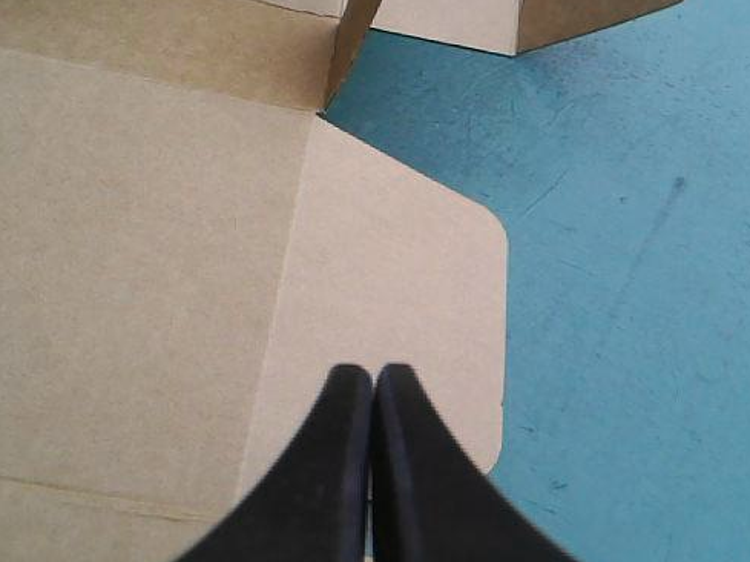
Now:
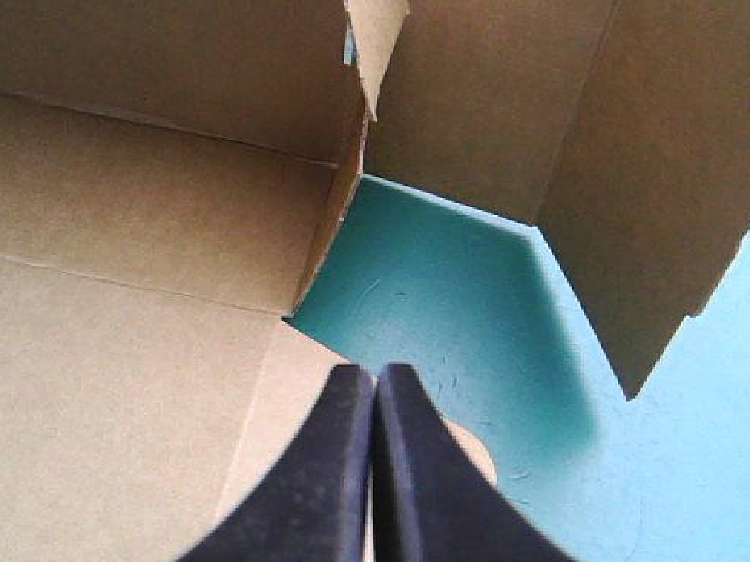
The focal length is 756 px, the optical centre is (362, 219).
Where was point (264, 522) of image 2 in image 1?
on the gripper
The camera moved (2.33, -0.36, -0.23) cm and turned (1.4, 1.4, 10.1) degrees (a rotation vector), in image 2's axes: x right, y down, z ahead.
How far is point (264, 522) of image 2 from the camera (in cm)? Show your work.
In image 1: it moves with the camera, so can't triangulate
Estimated depth ≈ 7.6 cm
